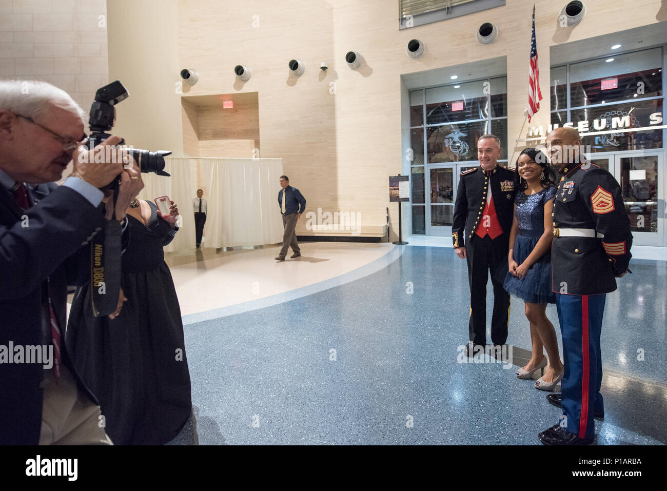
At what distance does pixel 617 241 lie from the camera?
1932 mm

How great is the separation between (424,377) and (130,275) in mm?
2120

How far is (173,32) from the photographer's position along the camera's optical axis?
7879 millimetres

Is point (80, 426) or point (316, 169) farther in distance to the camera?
point (316, 169)

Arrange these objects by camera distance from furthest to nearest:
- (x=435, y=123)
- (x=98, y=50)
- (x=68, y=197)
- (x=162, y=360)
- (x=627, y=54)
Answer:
(x=435, y=123) > (x=627, y=54) > (x=98, y=50) > (x=162, y=360) > (x=68, y=197)

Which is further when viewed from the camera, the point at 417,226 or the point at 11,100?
the point at 417,226

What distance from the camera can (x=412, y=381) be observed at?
280 centimetres

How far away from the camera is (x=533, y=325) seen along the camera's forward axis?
8.96 ft

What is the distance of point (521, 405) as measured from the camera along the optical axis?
8.07ft

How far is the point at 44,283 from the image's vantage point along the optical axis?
3.45 ft

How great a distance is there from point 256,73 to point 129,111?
7.55 meters

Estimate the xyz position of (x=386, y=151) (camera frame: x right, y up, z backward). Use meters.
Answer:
(1.66, 2.93, -11.92)

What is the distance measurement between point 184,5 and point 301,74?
478 centimetres

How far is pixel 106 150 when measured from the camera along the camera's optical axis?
100cm

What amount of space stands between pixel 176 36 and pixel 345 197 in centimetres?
651

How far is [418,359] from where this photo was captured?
320 centimetres

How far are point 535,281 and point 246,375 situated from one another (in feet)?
7.35

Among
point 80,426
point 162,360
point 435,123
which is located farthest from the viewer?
point 435,123

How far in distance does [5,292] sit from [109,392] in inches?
56.5

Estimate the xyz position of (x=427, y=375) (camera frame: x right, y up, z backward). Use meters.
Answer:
(0.71, -0.99, -2.90)

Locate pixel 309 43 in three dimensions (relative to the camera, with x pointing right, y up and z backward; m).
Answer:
(-0.78, 6.58, -12.48)

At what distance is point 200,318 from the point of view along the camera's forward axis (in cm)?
451

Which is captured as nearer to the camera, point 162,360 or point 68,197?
point 68,197
